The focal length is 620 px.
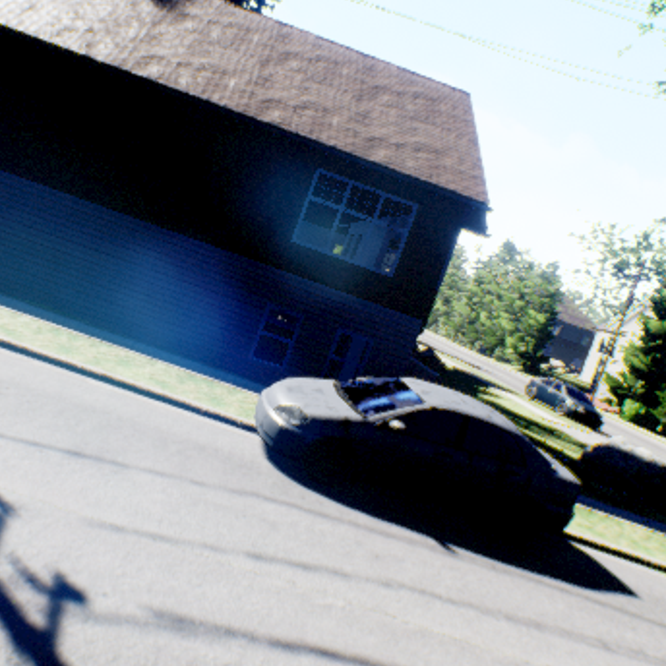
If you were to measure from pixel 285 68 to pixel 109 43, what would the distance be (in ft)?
17.2

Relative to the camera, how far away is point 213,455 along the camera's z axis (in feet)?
27.4

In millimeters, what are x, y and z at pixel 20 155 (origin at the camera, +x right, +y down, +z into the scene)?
(-8082, -4577, 14761)

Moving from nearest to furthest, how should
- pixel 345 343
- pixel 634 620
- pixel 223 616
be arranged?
pixel 223 616 < pixel 634 620 < pixel 345 343

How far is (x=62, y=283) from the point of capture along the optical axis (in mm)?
15426

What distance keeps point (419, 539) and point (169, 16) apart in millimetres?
16392

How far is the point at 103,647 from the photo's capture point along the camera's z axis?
13.4 feet

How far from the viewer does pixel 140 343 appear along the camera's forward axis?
12.8m

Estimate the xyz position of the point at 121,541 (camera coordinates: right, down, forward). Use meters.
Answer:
(-1.86, 1.79, 5.38)

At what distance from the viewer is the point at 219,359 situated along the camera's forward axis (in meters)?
16.4

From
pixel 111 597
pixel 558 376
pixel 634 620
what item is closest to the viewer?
pixel 111 597

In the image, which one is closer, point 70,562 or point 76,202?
point 70,562

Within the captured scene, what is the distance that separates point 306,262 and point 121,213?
505 centimetres

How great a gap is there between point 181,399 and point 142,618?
5.55 m

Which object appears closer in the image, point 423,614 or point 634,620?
point 423,614

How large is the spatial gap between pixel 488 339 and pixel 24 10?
2530 inches

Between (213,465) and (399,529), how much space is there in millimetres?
2547

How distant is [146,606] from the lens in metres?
4.68

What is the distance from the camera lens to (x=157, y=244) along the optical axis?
1569 centimetres

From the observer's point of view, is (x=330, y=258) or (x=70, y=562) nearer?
(x=70, y=562)

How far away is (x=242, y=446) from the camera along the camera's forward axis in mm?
9242

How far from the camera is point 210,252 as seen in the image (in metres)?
15.9

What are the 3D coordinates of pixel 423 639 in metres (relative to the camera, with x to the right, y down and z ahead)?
(0.75, 2.70, 5.96)
